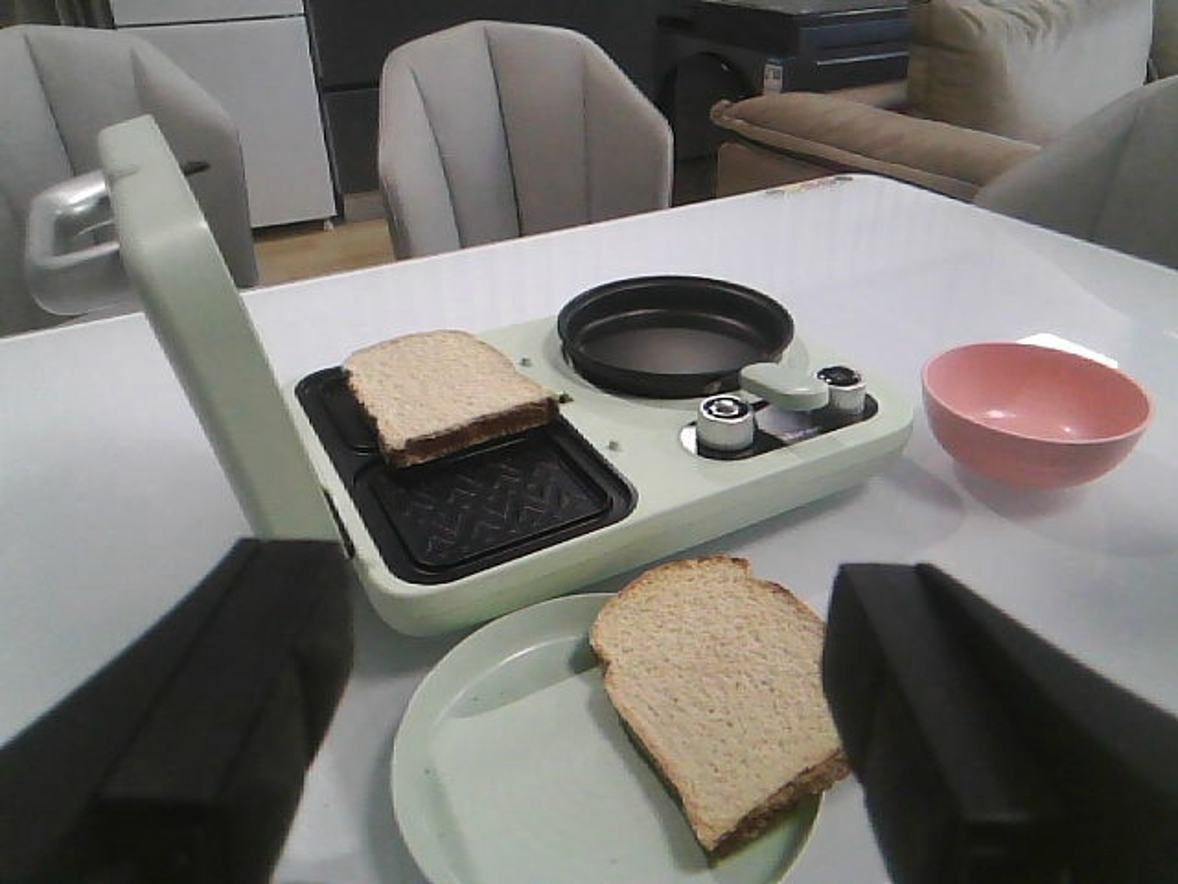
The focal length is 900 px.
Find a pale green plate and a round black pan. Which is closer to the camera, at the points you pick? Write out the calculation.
Pale green plate: pixel (521, 781), depth ≈ 39.5 cm
Round black pan: pixel (648, 336), depth ≈ 66.5 cm
Comparison: 39.5 < 66.5
Closer to the camera: pale green plate
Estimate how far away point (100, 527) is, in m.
0.567
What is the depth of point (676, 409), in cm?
55.9
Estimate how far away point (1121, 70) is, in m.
2.134
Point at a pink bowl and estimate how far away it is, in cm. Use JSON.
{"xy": [1033, 415], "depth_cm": 62.3}
